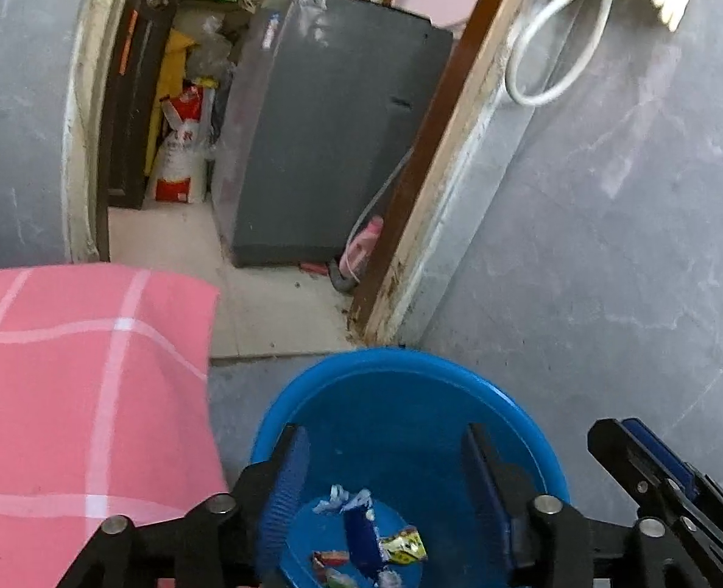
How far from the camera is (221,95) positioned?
1.26 metres

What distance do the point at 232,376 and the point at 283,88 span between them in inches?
27.77

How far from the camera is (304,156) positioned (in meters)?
0.97

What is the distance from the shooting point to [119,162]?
3.661 feet

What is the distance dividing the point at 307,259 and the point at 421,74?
67.8 cm

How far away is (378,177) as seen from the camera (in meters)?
1.10

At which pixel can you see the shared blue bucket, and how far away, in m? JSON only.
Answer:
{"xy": [501, 407], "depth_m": 0.336}

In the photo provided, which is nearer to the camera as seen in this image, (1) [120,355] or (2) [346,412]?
(1) [120,355]

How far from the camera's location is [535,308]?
0.68m

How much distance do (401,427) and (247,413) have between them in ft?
1.48

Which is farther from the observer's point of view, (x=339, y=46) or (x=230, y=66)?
(x=230, y=66)

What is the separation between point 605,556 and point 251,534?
78 mm

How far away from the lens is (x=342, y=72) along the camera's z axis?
85.8 centimetres

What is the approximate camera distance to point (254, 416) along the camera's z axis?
0.72 meters

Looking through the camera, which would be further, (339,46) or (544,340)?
(339,46)

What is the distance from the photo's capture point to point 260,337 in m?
0.92

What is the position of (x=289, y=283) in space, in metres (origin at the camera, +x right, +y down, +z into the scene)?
(-0.222, -0.034, 1.135)

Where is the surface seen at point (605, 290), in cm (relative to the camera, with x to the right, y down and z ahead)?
(41.4, -1.7, 54.3)

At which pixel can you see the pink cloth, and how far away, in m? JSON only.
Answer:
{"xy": [75, 389], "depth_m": 0.135}
